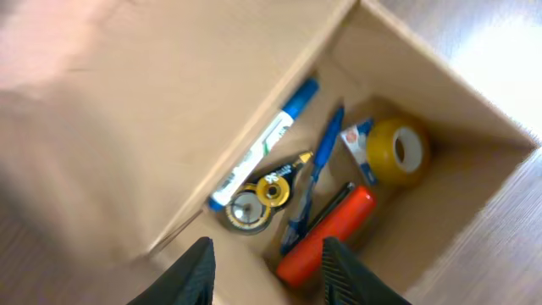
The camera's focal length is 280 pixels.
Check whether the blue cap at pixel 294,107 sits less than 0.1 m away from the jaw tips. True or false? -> False.
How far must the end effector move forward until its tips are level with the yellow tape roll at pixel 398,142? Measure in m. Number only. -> 0.137
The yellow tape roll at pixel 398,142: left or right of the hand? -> right
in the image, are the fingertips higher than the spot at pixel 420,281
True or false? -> True.
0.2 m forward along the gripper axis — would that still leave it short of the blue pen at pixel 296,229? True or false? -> False.
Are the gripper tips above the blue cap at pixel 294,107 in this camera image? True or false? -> False.
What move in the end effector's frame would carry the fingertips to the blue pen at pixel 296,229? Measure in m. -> 0.024 to the right, 0.100 down, 0.124 forward
